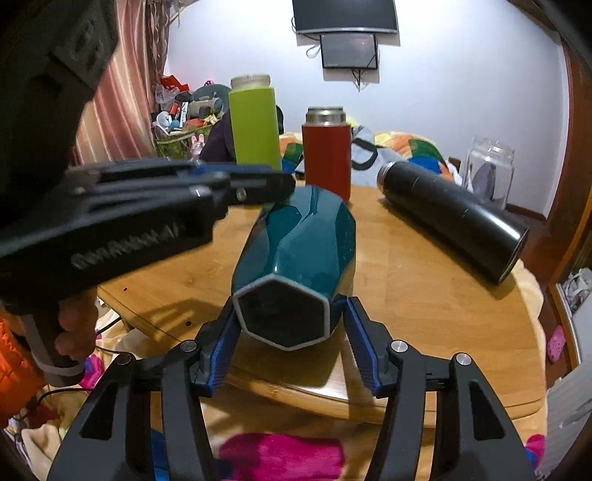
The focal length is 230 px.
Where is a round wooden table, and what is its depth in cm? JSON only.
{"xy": [426, 296], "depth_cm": 15.8}
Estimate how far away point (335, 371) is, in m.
0.119
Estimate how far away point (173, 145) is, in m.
1.590
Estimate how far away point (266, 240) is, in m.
0.099
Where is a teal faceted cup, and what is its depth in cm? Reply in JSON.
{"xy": [303, 244], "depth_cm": 9.7}
